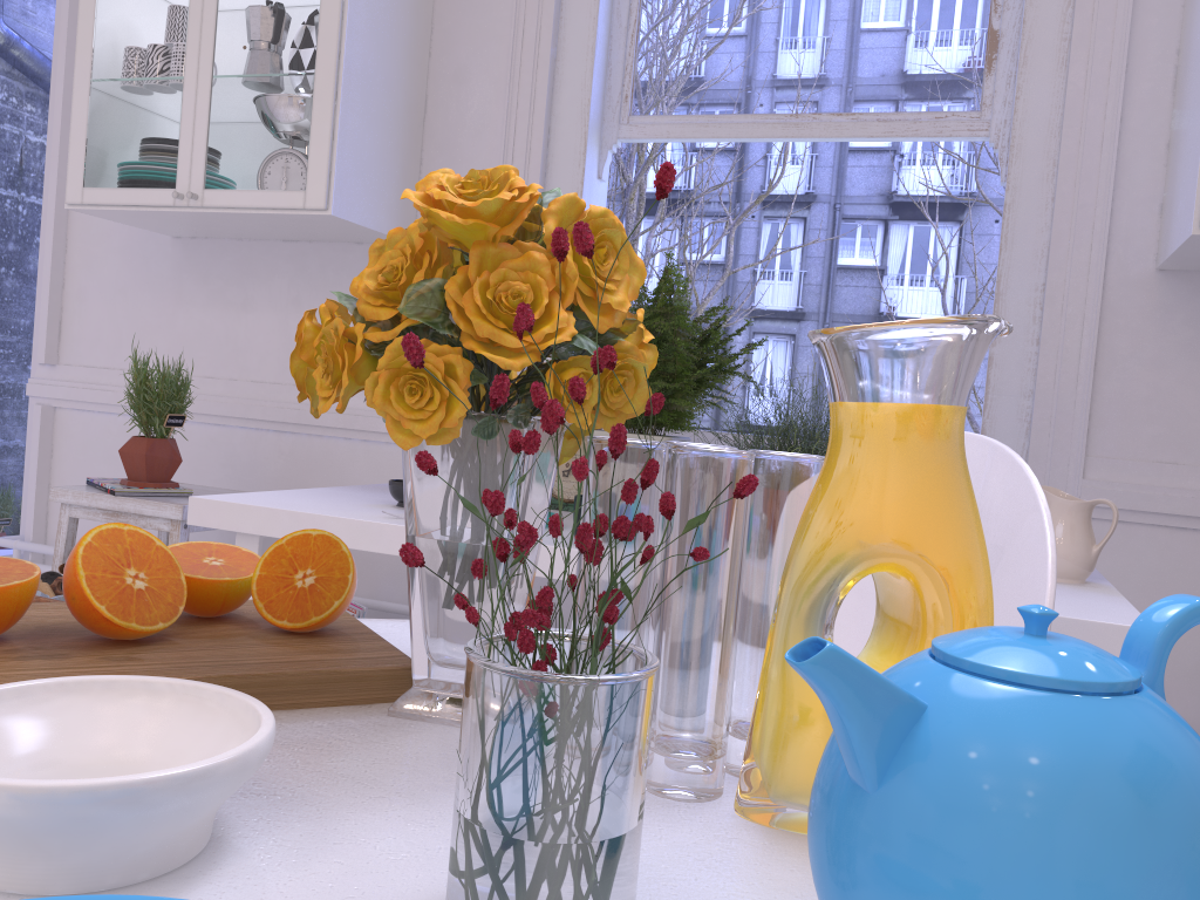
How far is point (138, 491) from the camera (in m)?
2.56
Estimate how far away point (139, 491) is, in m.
2.56
